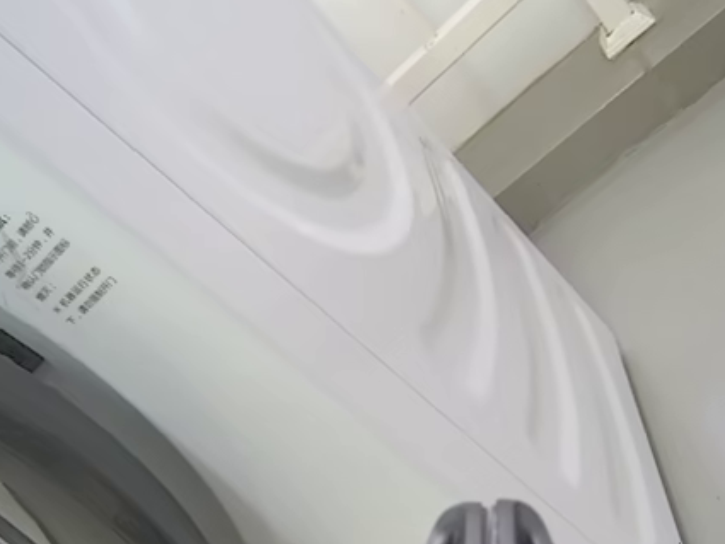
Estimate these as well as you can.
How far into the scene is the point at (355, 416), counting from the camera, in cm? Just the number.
35.9

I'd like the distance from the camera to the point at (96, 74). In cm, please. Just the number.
37.4

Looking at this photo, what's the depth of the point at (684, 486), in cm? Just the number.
63.0

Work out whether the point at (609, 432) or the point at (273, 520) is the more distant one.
point at (609, 432)

